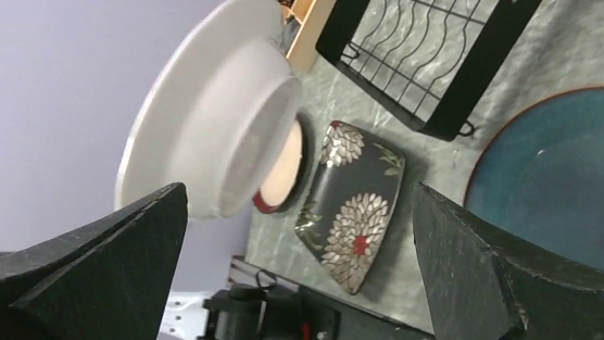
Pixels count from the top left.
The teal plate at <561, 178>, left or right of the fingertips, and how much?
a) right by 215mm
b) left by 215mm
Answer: a
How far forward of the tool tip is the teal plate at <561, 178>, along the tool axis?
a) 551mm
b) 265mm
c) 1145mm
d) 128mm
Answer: d
